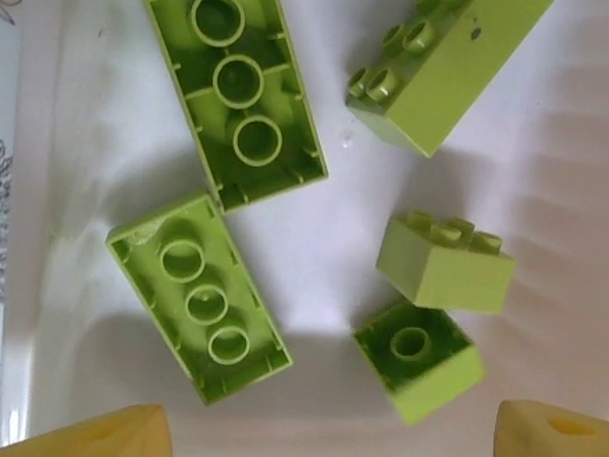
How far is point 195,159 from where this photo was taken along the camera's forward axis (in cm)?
16.4

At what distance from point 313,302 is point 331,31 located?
8.9cm

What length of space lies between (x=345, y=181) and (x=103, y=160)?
7.4 centimetres

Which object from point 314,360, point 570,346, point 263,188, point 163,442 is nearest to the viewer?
point 163,442

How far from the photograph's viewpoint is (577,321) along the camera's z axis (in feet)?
0.560

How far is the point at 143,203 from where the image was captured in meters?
0.164

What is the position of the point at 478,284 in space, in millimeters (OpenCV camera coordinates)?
(54, 17, 166)

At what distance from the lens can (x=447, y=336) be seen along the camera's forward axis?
17.6 centimetres

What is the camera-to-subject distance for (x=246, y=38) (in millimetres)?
145

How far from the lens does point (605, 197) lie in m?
0.168

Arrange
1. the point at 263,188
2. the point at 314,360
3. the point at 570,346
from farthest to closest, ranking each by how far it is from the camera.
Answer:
1. the point at 314,360
2. the point at 570,346
3. the point at 263,188

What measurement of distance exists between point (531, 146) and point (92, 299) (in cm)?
15.5

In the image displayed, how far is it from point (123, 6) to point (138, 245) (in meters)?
0.066

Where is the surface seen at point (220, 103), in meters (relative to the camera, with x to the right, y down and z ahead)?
(-0.022, -0.033, 0.146)

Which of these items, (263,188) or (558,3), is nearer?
(263,188)

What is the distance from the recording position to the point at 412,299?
0.540 ft

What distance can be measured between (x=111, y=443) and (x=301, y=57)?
0.399ft

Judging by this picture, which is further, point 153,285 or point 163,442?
point 153,285

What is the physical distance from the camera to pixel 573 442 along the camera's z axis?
0.072 metres

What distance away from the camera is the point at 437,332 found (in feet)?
0.570

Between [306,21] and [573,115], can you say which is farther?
[573,115]

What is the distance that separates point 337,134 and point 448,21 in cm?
4.8

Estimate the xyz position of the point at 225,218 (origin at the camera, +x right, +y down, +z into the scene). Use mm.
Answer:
(-25, -3, 172)
